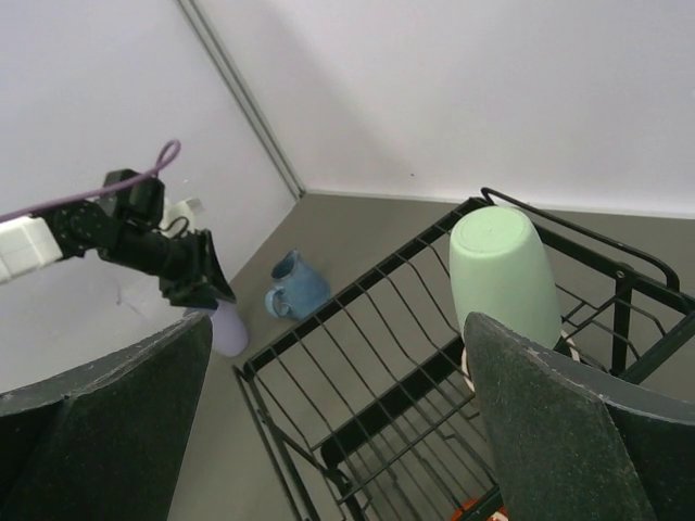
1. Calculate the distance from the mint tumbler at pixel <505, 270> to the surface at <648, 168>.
47.2 cm.
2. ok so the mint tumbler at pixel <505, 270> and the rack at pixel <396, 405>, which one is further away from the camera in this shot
The rack.
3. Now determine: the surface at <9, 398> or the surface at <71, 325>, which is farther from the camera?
The surface at <71, 325>.
